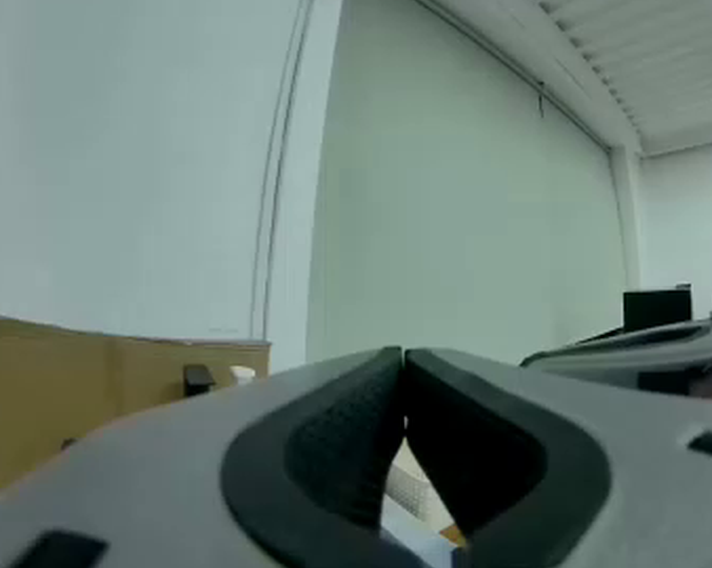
Q: Tell me how far into the scene the spot at (397, 104) sits, measured from the camera. Report lengths in millimeters.
A: 1168
Q: Which is farther away in this picture, the spot at (601, 205) or the spot at (211, 299)?
A: spot at (601, 205)
Q: Can you tell how far the spot at (645, 276) is from the camera? Report lengths in millimeters.
A: 2930
Q: Which is the closer of the two, the spot at (167, 36) or the spot at (670, 114)?
A: spot at (167, 36)
Q: Depth of the spot at (367, 312) from the viewer? Report lengths in millimeters.
A: 1124
